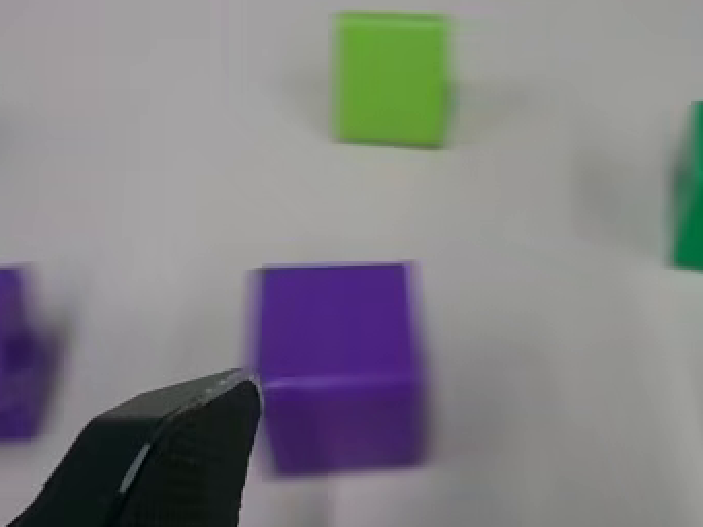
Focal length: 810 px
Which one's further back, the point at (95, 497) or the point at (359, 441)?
the point at (359, 441)

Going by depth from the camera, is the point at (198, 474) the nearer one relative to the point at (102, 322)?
yes

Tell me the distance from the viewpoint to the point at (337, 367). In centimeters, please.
about 13.8 centimetres

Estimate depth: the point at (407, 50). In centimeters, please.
about 20.8 centimetres

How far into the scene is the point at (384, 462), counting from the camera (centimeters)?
about 15.4 centimetres

